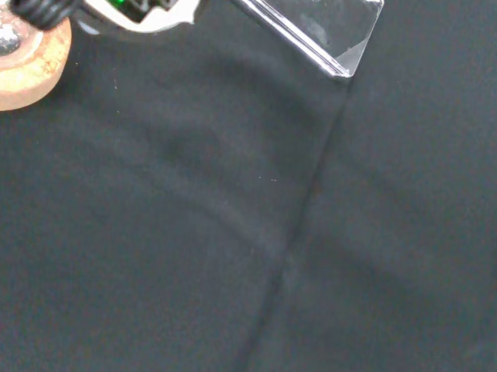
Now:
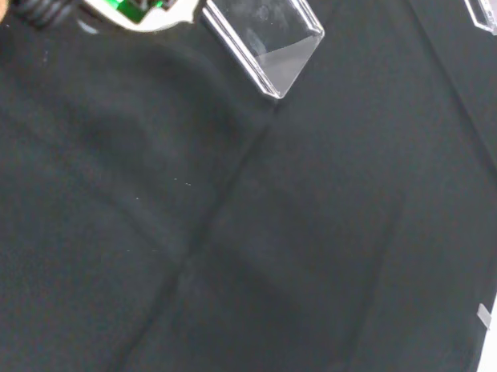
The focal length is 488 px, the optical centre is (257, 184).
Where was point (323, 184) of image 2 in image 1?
[418, 156]
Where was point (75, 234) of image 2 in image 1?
[174, 244]
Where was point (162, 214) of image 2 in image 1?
[253, 214]
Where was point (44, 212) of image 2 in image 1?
[141, 228]
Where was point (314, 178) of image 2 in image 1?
[407, 151]
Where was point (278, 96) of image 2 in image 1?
[348, 74]
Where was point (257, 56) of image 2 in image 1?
[317, 39]
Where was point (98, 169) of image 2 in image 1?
[182, 179]
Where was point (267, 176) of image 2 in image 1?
[354, 158]
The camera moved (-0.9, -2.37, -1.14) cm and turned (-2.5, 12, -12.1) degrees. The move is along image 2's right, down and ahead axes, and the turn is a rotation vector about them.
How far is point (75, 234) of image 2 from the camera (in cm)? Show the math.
Same point in image 1: (174, 244)
Lens distortion: small
Without the rotation = (174, 244) rotated by (2.5, -12, 12.1) degrees = (55, 195)
Disparity in y = 195 − 234 = -39 px
Pixels from centre = 195 − 184 = 11 px
Depth = (focal length × move down − pixels from centre × move ahead) ÷ disparity = (488 × (-2.37) − 11 × (-1.14)) ÷ (-39) = (-1156.56 − (-12.54)) ÷ (-39) = -1144.02 ÷ (-39) = 29.3 cm
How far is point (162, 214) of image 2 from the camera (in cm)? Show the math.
Same point in image 1: (253, 214)
Lens distortion: small
Without the rotation = (253, 214) rotated by (2.5, -12, 12.1) degrees = (146, 181)
Disparity in y = 181 − 214 = -33 px
Pixels from centre = 181 − 184 = -3 px
Depth = (focal length × move down − pixels from centre × move ahead) ÷ disparity = (488 × (-2.37) − (-3) × (-1.14)) ÷ (-33) = (-1156.56 − 3.42) ÷ (-33) = -1159.98 ÷ (-33) = 35.2 cm
